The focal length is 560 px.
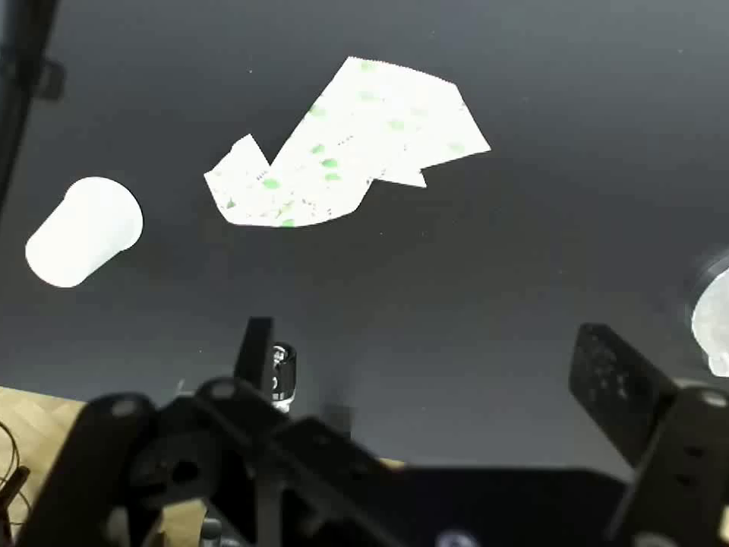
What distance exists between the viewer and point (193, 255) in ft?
2.08

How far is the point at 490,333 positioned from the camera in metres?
0.69

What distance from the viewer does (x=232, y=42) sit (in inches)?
20.56

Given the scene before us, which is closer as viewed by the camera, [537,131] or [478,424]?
[537,131]

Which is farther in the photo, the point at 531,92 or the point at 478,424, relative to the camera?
the point at 478,424

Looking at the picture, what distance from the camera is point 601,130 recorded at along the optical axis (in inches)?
22.17

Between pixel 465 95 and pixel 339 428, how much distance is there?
1.520 ft

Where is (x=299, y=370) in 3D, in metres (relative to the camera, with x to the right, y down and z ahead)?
(-0.085, 0.126, 0.716)

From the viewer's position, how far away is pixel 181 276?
64.7 cm

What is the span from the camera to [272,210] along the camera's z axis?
0.60 m

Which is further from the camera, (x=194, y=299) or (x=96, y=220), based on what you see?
(x=194, y=299)

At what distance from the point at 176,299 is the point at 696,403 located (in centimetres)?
62.1

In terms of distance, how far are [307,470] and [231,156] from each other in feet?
1.74

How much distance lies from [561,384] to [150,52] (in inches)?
24.00

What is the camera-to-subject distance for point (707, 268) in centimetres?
63.8

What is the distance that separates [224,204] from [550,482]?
549mm

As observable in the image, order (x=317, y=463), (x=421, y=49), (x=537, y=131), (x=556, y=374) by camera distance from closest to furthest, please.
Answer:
(x=317, y=463) → (x=421, y=49) → (x=537, y=131) → (x=556, y=374)

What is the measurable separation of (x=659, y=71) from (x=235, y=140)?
40.7 centimetres

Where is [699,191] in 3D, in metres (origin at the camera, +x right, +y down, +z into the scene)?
(0.338, -0.083, 0.594)

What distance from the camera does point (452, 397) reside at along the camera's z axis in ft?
2.42

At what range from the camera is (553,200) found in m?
0.60

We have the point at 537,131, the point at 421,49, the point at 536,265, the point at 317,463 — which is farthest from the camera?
the point at 536,265

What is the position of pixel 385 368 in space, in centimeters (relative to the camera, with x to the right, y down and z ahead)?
(2.5, 12.2, 71.4)
